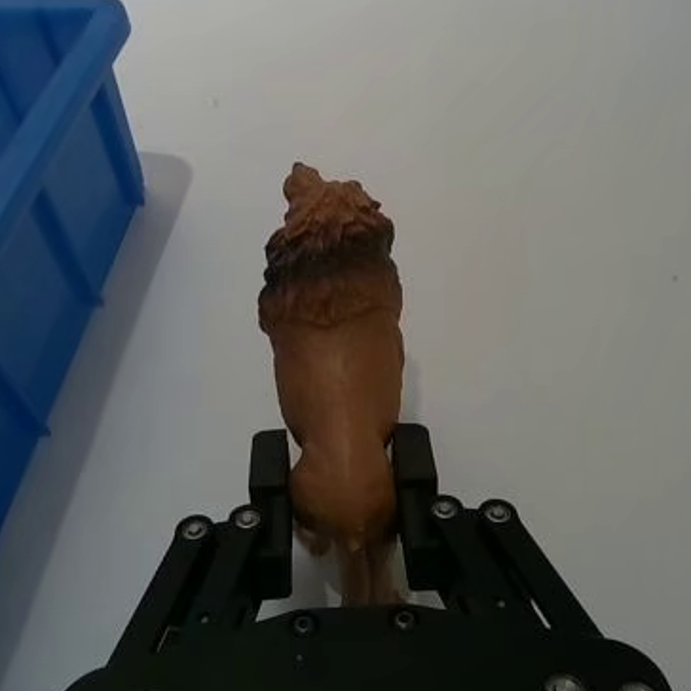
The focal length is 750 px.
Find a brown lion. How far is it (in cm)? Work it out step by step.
Location: (331, 316)
Opposite edges: (331, 181), (331, 551)
Apparent span = 551 - 181 = 370 px
Physical span ≈ 8.0 cm
Distance = focal length * physical span / apparent span = 750 * 8.0 / 370 = 16.2 cm
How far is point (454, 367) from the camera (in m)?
0.22
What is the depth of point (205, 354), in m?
0.23
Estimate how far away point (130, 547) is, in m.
0.19
